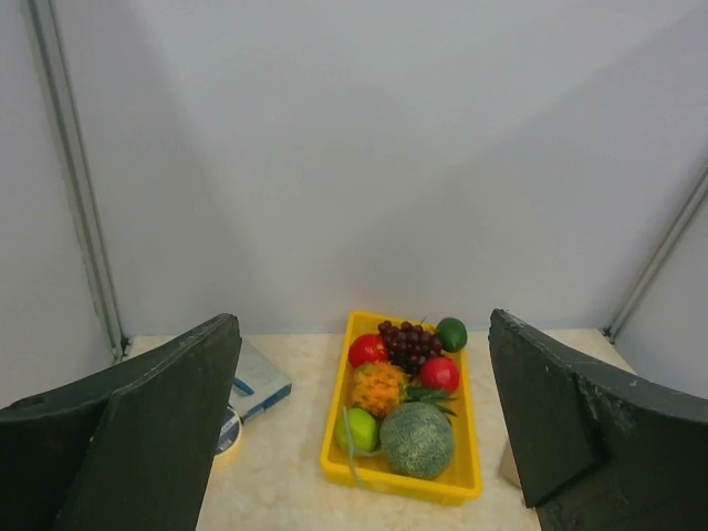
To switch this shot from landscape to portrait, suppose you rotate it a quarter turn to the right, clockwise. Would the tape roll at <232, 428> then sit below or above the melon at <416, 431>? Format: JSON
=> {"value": "above"}
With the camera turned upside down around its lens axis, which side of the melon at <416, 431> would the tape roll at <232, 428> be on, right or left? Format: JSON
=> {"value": "right"}
